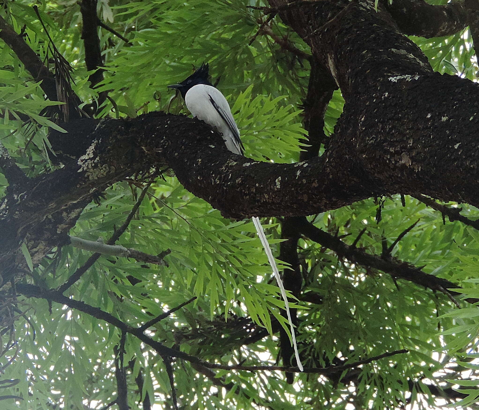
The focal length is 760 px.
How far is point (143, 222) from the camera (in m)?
0.937
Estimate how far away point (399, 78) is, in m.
0.608
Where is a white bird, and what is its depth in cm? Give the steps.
Position in the image: (230, 133)
Edges: (197, 71), (302, 370)
Apparent span = √((302 - 197)² + (370 - 71)²) = 317 px
Actual span ≈ 40.0 cm
Depth = focal length × actual span / apparent span = 760 × 40.0 / 317 = 95.9 cm
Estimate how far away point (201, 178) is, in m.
0.700
